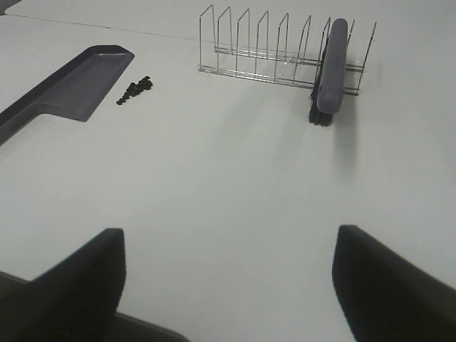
Give me the in-plane correction for aiming the gripper at the brush located at (330, 70). (Unit: cm)
right 13.1 cm; up 1.7 cm
tcp to the brush located at (330, 70) along the approach axis, how far
(Unit: cm)
34.0 cm
